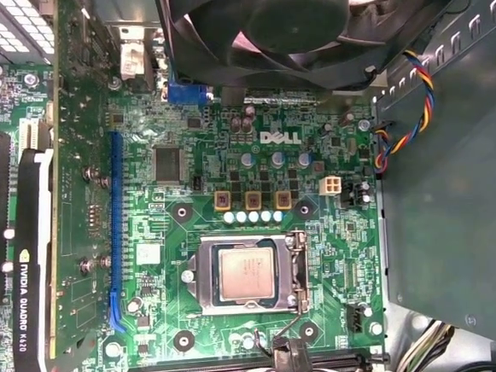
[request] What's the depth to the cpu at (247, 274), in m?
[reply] Roughly 0.199 metres from the viewpoint.
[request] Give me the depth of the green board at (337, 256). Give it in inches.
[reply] Close to 8.5 inches.
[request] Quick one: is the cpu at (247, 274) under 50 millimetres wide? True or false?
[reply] True.
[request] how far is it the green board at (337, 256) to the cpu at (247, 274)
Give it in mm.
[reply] That's roughly 60 millimetres.
